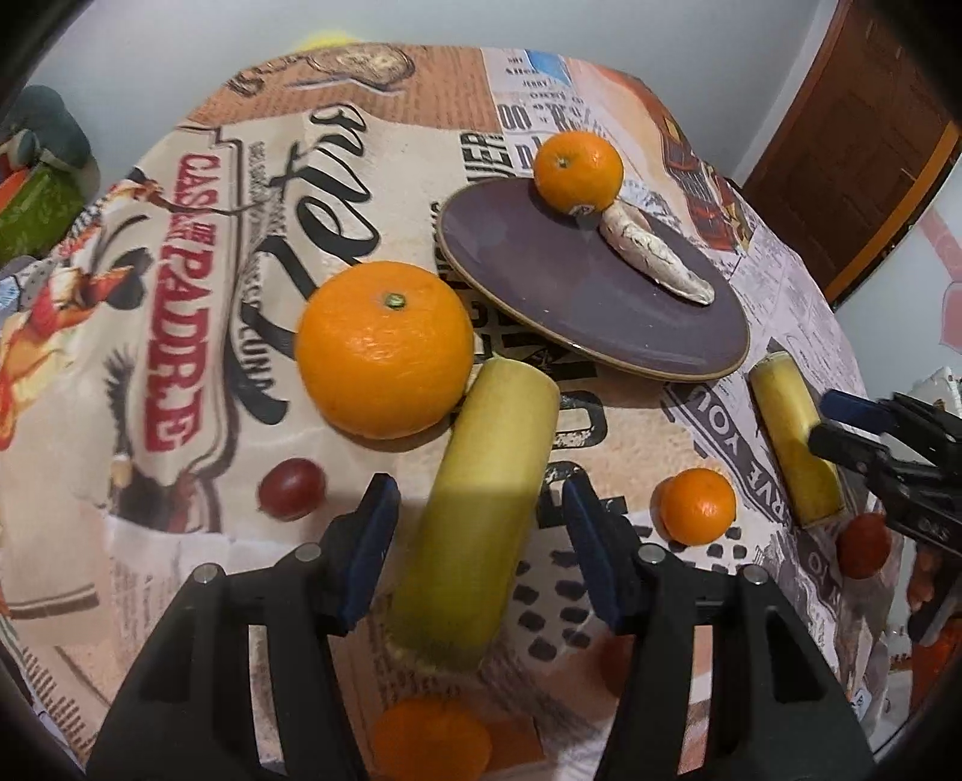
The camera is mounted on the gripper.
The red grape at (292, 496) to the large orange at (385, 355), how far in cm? Around 6.3 centimetres.
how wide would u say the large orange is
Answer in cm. Around 6.1 centimetres.
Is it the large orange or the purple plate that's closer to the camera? The large orange.
